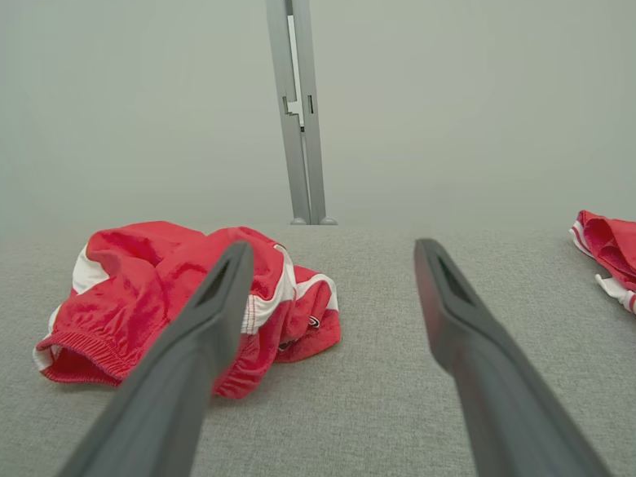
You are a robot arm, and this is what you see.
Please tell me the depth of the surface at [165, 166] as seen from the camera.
91.0 centimeters.
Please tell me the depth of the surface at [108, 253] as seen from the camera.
38.6 centimeters.
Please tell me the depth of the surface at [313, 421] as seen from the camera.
26.2 centimeters.
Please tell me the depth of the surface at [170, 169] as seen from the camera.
91.1 centimeters.
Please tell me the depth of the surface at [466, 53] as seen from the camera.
70.2 centimeters.
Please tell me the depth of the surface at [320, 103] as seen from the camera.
78.8 centimeters.
